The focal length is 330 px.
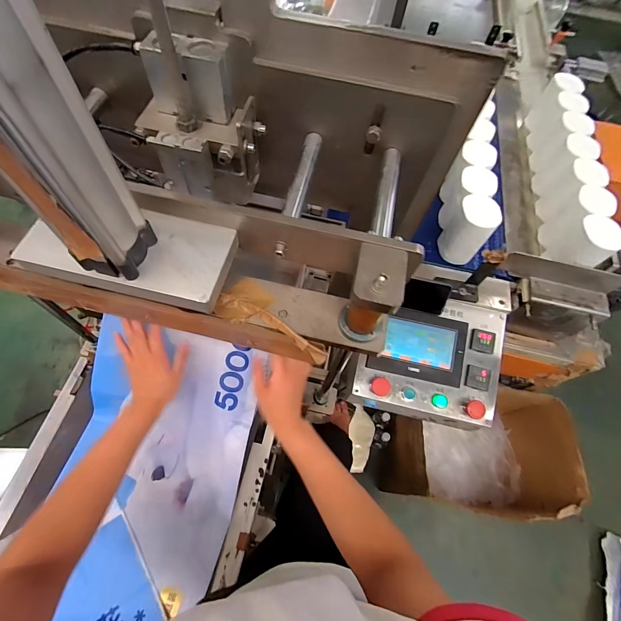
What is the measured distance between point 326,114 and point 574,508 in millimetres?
1226

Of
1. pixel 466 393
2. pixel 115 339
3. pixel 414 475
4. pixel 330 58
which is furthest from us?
pixel 414 475

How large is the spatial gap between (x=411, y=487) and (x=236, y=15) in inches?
47.14

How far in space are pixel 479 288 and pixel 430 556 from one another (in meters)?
1.141

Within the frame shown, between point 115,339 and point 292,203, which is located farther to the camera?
point 115,339

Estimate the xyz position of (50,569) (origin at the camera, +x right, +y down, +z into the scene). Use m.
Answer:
(-0.279, 0.278, 0.325)

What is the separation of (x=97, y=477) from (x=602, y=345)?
1.162m

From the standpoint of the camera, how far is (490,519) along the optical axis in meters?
1.235

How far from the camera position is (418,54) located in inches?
15.36

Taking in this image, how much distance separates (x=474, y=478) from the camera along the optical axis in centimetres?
125.6

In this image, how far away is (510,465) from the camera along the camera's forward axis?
4.135 ft

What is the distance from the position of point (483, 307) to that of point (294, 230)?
1.822 feet

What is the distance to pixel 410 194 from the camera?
0.527 meters

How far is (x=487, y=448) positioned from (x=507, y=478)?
4.60 inches

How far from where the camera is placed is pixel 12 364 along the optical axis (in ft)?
4.672

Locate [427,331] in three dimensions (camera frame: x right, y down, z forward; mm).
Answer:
(259, 50, 740)

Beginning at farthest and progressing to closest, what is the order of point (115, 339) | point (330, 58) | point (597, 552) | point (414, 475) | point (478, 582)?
point (597, 552)
point (478, 582)
point (414, 475)
point (115, 339)
point (330, 58)

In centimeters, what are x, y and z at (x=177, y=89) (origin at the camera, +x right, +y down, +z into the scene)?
(-16.3, -26.7, 40.3)

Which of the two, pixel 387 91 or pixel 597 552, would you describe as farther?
pixel 597 552

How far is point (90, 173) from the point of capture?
0.837 ft

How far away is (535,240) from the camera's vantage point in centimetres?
86.4

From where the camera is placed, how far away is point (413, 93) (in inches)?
16.37

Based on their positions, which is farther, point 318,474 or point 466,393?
point 466,393
